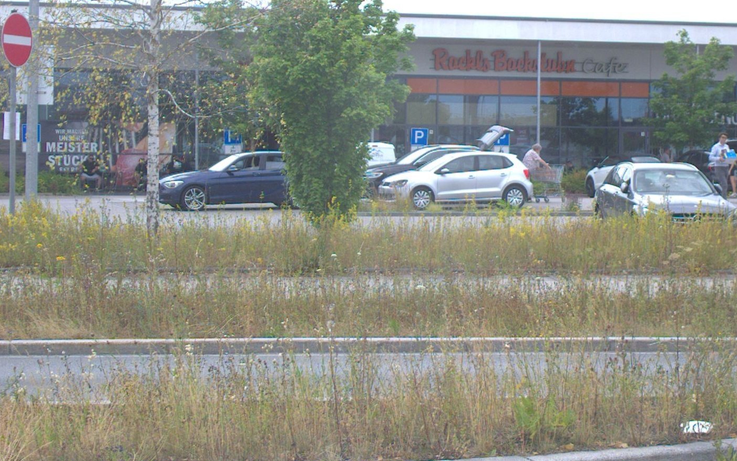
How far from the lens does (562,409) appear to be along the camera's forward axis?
8.14 metres

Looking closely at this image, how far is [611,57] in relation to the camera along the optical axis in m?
71.6

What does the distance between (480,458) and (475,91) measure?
62756 mm

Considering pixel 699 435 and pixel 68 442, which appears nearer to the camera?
pixel 68 442

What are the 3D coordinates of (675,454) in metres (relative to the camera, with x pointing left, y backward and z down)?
(-1.37, -8.06, 0.99)

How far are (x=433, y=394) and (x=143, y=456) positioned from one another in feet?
4.28

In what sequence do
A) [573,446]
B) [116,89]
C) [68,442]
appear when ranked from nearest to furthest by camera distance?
1. [68,442]
2. [573,446]
3. [116,89]

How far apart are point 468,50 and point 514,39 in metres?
2.82

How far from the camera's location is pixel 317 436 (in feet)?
26.0

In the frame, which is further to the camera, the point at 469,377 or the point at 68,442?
the point at 469,377

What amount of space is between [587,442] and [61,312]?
6.96 metres

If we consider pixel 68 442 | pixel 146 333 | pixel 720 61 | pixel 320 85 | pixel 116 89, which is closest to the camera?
pixel 68 442

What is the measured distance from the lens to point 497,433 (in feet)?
26.9

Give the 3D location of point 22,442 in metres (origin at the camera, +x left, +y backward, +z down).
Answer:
(1.49, -7.77, 0.91)

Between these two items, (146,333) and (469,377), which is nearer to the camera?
(469,377)

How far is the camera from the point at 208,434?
7669mm

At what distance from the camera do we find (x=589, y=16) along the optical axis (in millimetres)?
66502

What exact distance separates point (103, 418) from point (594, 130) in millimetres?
70946

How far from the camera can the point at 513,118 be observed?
2784 inches

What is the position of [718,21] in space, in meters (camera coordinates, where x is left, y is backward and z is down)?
(-13.23, -67.84, -7.82)

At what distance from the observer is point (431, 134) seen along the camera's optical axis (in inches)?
2503

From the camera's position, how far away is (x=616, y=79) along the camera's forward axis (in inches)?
2827

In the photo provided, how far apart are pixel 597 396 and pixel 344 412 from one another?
3.84ft
